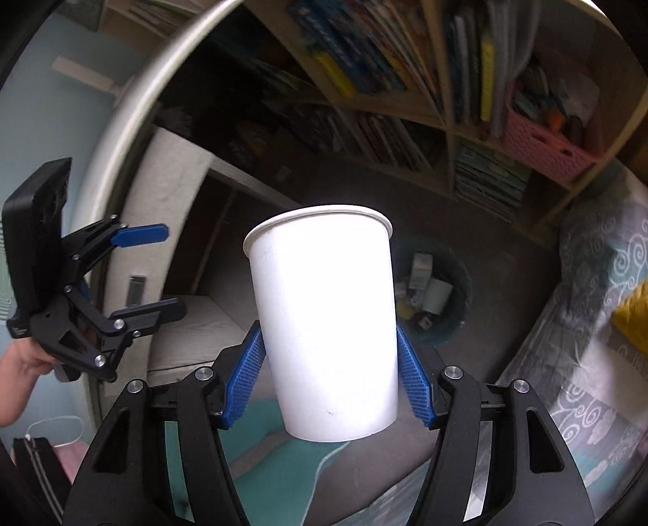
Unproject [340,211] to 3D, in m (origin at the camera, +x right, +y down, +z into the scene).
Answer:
(0.004, -0.019, 0.090)

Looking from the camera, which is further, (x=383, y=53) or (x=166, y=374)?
(x=166, y=374)

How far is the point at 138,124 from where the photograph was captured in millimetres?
205

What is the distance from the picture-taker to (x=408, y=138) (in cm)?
63.0

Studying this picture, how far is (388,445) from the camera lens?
630 millimetres

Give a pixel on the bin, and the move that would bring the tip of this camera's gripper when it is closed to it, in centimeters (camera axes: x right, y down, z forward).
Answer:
(457, 275), offset (29.3, -0.6, 38.0)

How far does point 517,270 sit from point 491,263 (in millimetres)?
89

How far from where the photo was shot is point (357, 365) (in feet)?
0.274

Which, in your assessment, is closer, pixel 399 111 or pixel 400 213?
pixel 399 111

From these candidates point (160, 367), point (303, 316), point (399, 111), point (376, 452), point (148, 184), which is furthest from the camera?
point (376, 452)

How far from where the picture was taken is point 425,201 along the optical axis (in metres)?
0.748

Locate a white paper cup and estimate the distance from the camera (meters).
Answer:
[324,307], 0.085 meters

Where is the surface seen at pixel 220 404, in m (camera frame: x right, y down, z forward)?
(-0.034, 0.045, 0.063)

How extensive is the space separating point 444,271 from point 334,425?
1.943 feet

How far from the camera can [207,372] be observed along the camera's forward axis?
0.073 m

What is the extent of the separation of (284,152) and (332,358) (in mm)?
814

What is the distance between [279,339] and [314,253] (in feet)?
0.117

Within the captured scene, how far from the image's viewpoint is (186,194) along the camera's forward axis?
0.373 meters

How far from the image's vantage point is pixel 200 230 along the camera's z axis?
3.229ft
